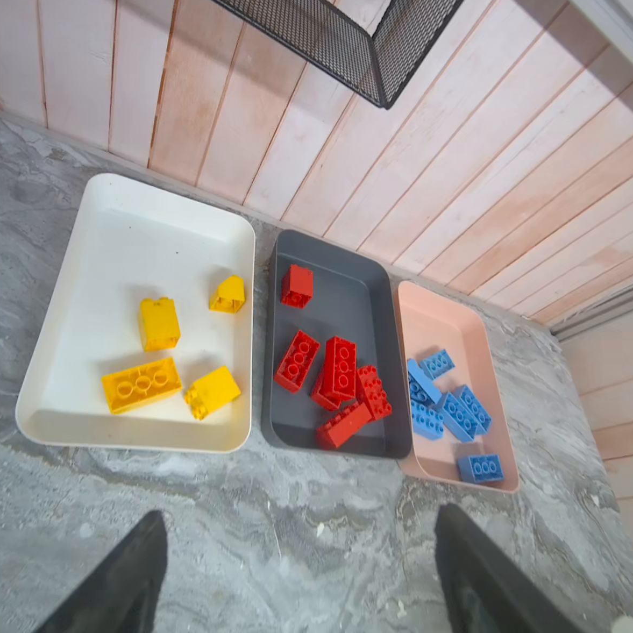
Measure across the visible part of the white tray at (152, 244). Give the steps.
Physical span: about 26.7 cm
Opposite edges: (123, 447), (201, 203)
Span in pixels = sqrt((201 - 123)^2 + (447 - 203)^2) = 256 px
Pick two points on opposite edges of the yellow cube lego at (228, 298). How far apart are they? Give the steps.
Physical span: about 4.3 cm
Opposite edges: (222, 311), (240, 277)
Span in pixels = sqrt((240 - 222)^2 + (311 - 277)^2) = 38 px
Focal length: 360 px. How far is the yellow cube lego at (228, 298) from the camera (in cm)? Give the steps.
Distance = focal length * physical span / span in pixels = 360 * 4.3 / 38 = 40.7 cm
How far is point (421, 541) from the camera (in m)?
0.43
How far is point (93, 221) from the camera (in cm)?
40.3
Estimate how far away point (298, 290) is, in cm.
45.7
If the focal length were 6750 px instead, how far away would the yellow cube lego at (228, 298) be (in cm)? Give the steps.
Distance = focal length * physical span / span in pixels = 6750 * 4.3 / 38 = 763.8 cm
